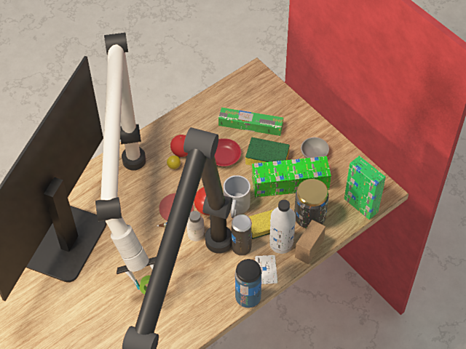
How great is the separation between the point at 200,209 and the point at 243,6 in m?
2.006

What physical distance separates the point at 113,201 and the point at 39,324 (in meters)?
0.433

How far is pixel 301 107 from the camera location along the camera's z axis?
285.0cm

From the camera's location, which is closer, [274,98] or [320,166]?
[320,166]

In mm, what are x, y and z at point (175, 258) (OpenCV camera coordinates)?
(-125, 181, 2029)

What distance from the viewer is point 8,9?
14.374ft

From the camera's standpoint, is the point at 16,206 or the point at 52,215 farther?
the point at 52,215

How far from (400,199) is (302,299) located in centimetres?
96.1

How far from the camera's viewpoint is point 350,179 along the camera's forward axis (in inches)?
100.96

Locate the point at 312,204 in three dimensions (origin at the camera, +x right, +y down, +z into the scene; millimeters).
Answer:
(212, 80, 2501)

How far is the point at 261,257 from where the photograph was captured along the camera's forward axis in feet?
8.370

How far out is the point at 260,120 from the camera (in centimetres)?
277.5

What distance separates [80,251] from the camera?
2555mm

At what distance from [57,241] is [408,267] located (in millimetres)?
1260

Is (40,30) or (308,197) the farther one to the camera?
(40,30)

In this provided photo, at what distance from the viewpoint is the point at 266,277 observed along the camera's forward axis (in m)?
2.515

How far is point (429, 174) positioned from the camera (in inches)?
109.71
